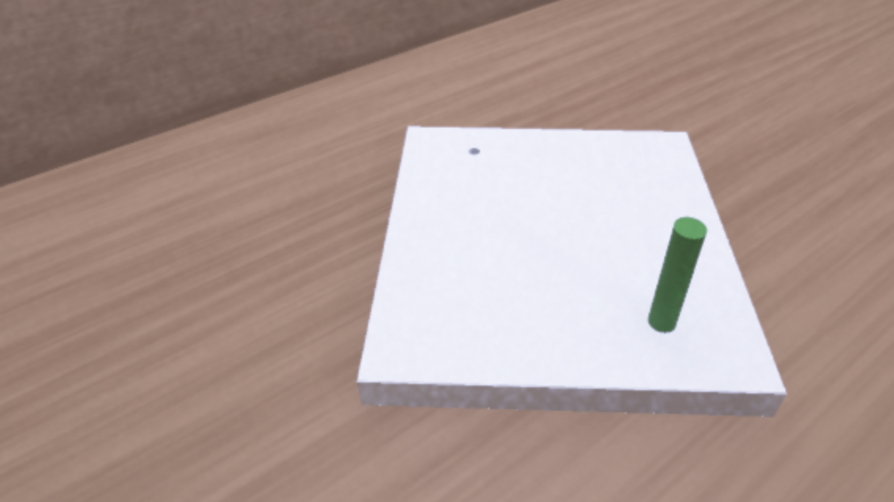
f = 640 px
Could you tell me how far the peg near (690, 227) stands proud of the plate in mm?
Roughly 50 millimetres
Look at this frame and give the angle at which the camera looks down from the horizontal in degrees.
Roughly 45 deg
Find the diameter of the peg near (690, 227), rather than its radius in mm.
Roughly 11 millimetres
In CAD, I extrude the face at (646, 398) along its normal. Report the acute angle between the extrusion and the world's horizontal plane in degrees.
Roughly 0 deg
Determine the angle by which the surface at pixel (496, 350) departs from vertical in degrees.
Roughly 90 deg
